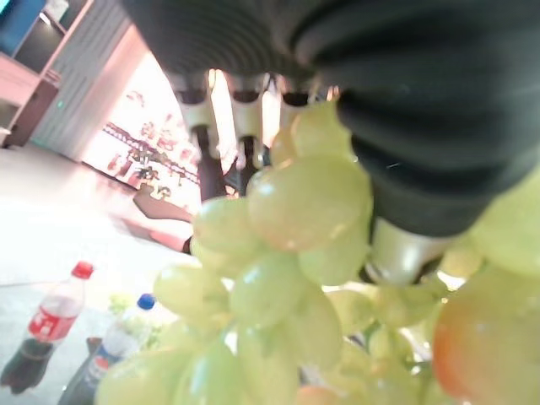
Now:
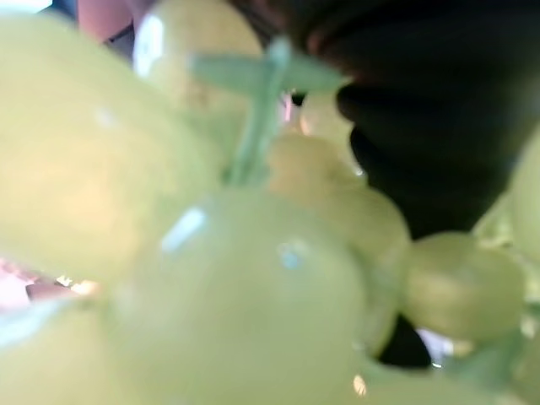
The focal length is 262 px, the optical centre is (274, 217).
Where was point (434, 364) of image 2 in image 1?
out of view
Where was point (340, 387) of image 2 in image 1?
out of view
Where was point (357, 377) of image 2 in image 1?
out of view
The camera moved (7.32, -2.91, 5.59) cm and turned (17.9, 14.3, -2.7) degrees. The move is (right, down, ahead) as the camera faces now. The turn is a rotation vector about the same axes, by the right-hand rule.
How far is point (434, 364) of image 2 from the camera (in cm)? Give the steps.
In image 1: out of view, so can't triangulate
Depth ≈ 5.8 cm
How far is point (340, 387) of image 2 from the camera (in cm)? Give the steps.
In image 1: out of view, so can't triangulate
Depth ≈ 6.1 cm
